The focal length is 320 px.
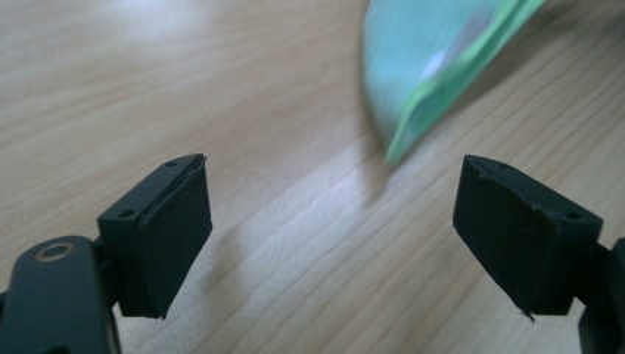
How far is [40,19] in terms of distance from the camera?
0.552ft

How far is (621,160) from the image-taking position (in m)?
0.154

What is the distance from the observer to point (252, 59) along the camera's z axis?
6.55 inches

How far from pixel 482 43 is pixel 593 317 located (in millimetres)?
131

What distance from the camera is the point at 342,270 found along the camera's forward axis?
0.120 metres

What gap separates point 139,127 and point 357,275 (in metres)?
0.113

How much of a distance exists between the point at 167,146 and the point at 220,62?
0.054 meters

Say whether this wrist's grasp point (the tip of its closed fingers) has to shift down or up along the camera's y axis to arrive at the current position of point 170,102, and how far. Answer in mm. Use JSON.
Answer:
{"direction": "up", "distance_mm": 30}

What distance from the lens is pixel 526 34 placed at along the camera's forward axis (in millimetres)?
192

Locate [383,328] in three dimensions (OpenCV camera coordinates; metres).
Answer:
(0.025, 0.053, 0.112)

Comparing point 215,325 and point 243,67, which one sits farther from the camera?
point 243,67

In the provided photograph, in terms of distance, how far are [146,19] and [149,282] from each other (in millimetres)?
161

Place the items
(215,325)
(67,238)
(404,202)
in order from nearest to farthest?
(67,238), (215,325), (404,202)

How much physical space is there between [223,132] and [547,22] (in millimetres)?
210

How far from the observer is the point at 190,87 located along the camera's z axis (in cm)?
15.5

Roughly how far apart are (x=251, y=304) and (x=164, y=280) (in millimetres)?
44

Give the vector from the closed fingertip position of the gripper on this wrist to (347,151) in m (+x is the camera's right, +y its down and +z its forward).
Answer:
(0.011, -0.007, 0.037)

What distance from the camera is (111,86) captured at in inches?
5.97

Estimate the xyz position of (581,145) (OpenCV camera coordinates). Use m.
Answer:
(0.132, -0.016, 0.156)

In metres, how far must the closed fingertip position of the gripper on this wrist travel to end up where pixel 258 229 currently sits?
0.040

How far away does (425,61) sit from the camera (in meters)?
0.153

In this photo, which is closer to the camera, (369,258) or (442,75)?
(369,258)

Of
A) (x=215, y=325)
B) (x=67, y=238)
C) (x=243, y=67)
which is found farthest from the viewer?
(x=243, y=67)

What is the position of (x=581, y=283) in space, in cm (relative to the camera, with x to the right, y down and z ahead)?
(5.6, 2.2, 6.6)

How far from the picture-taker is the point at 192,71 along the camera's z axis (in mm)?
159

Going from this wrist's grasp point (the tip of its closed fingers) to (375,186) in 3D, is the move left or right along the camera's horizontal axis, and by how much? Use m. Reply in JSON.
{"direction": "right", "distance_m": 0.022}

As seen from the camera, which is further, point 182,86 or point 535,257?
point 182,86
